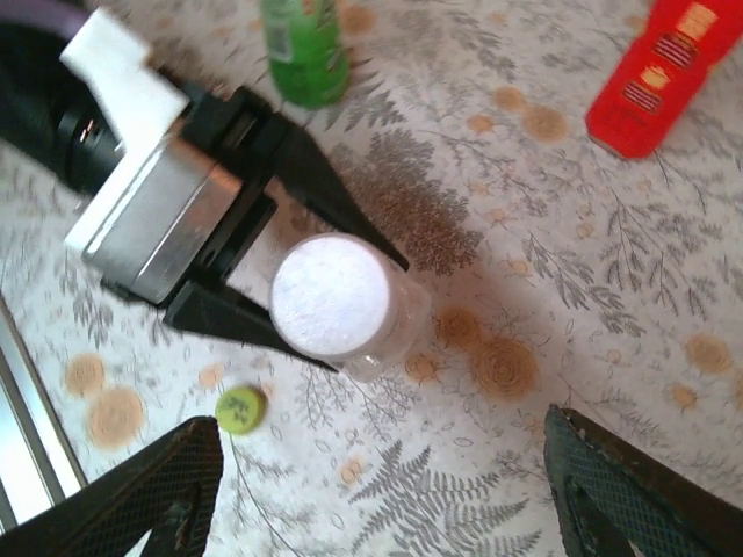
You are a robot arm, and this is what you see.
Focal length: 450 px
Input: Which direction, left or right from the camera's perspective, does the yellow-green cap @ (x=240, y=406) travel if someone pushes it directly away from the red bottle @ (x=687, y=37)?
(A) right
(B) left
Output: B
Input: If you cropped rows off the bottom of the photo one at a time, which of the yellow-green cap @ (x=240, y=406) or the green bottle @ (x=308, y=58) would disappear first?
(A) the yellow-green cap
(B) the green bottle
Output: A
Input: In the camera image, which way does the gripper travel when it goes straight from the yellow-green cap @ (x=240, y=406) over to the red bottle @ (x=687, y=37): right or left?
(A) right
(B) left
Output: A
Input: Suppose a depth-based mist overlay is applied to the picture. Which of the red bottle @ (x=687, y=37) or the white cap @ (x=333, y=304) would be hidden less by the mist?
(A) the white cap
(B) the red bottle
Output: A
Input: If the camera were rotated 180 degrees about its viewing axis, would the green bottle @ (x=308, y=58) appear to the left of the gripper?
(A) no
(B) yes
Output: A
